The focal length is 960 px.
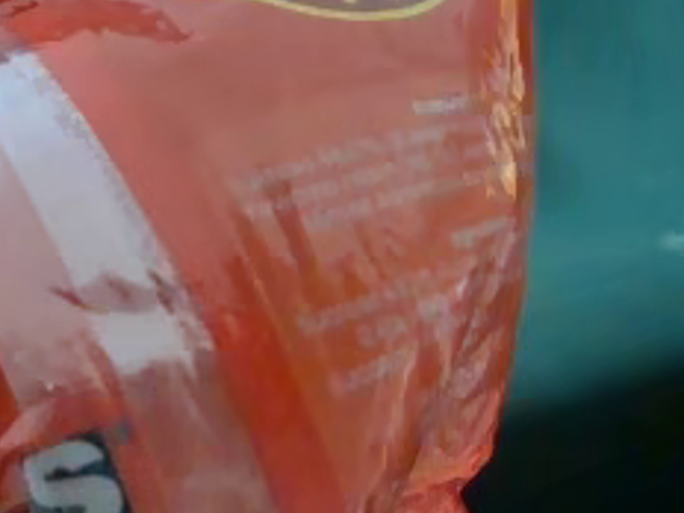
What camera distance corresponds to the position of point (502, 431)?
9.80 inches

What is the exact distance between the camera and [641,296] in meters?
0.25

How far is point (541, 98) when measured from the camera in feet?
0.79

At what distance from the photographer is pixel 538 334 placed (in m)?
0.25

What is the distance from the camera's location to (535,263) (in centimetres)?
24.6

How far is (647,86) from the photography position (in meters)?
0.24

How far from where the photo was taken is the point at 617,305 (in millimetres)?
250

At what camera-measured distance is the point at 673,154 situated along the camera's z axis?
248mm

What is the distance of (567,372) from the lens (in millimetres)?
250
